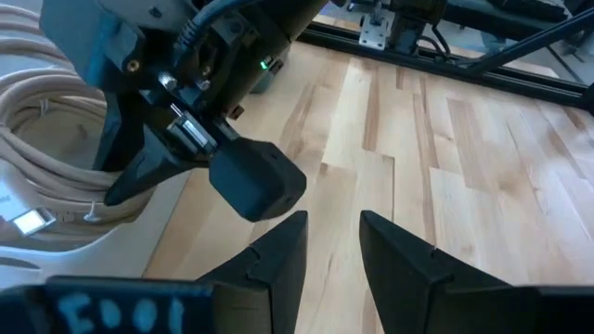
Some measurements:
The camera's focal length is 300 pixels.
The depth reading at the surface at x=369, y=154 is 37.7 centimeters.
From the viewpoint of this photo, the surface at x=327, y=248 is 27.6 centimeters away.
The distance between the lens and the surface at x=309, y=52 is 55.9 centimeters.
